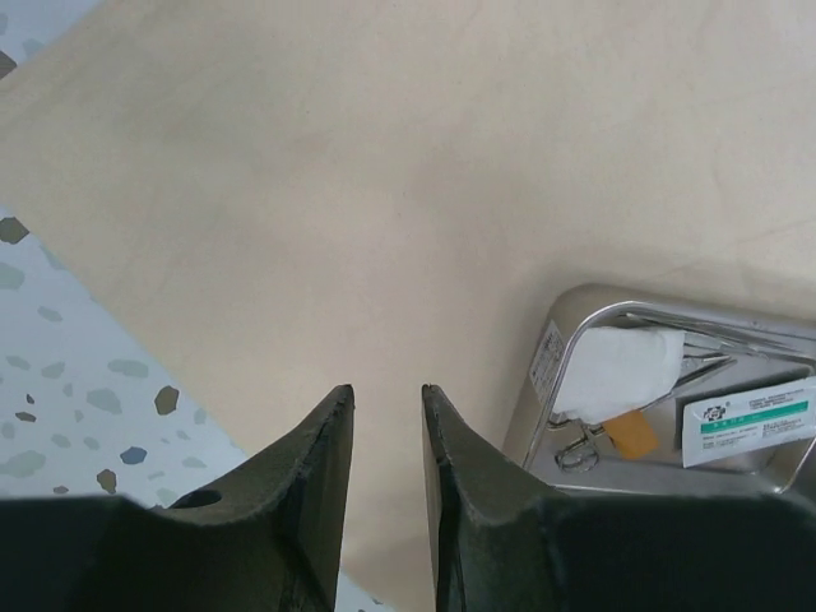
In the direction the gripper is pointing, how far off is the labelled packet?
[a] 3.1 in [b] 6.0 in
[a]
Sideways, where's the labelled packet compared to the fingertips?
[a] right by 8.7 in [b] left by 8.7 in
[a]
